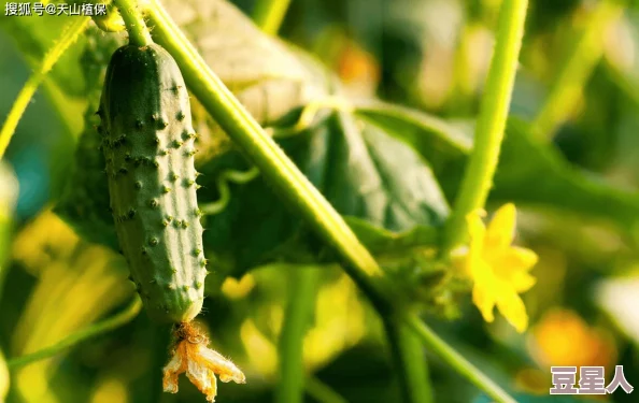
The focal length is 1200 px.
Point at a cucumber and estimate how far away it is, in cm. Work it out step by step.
Pixel: (154, 180)
Endpoints: (135, 46), (173, 321)
Span in pixels = √((173 − 135)² + (321 − 46)²) = 278 px
Physical span ≈ 8.1 cm
Distance from the camera = focal length × physical span / span in pixels = 1200 × 8.1 / 278 = 35.0 cm
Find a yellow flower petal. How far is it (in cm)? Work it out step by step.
Pixel: (501, 228)
Endpoints: (493, 247), (511, 203)
Span in pixels = √((511 − 493)² + (247 − 203)²) = 48 px
Physical span ≈ 1.7 cm
Distance from the camera = focal length × physical span / span in pixels = 1200 × 1.7 / 48 = 42.5 cm
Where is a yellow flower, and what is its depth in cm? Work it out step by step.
Pixel: (498, 267)
Endpoints: (483, 212), (517, 331)
Span in pixels = √((517 − 483)² + (331 − 212)²) = 124 px
Physical span ≈ 4.5 cm
Distance from the camera = focal length × physical span / span in pixels = 1200 × 4.5 / 124 = 43.5 cm
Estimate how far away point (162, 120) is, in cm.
35.0
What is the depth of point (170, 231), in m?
0.345
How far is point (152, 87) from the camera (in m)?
0.350
